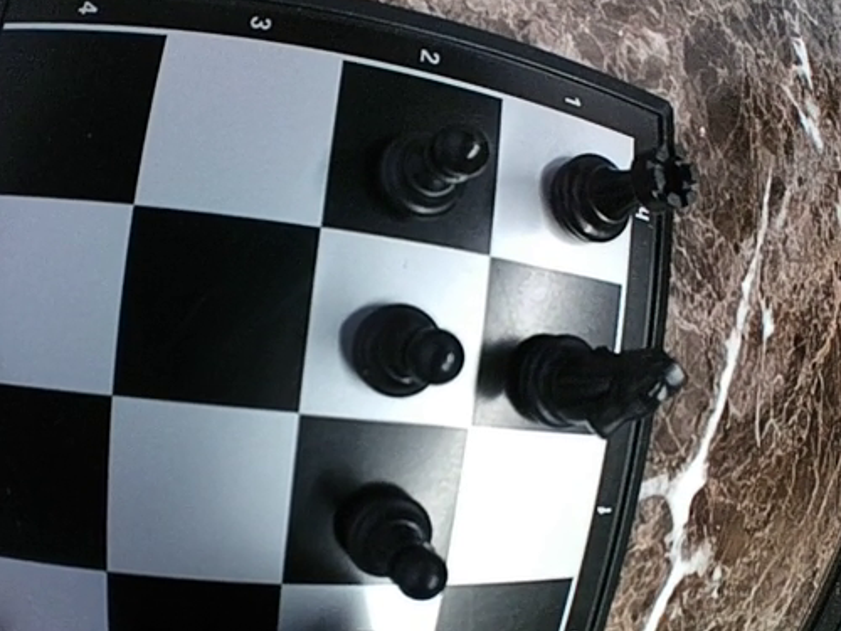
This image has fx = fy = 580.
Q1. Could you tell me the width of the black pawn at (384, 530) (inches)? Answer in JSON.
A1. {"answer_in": 0.6}

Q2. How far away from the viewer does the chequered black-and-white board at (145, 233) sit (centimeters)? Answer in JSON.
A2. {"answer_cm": 8.9}

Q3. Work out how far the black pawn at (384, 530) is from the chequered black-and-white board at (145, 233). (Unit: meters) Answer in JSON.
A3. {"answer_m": 0.063}

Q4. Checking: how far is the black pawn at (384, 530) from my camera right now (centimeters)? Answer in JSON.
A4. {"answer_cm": 9.3}

